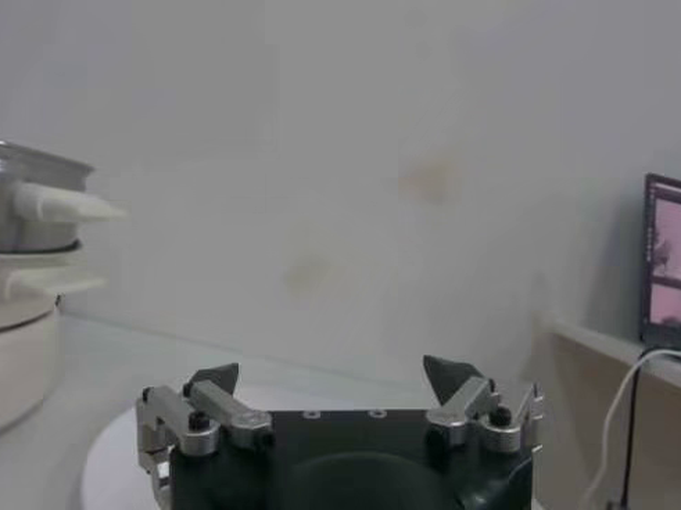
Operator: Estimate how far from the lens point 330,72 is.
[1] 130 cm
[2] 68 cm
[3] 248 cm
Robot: [2]
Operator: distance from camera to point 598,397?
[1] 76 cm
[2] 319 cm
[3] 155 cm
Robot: [1]
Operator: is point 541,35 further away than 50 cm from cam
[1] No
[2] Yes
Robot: [2]
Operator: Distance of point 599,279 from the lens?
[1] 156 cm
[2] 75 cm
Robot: [2]
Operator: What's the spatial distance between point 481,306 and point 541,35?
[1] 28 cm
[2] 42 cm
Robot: [2]
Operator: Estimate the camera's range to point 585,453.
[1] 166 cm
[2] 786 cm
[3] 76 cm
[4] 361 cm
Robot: [3]
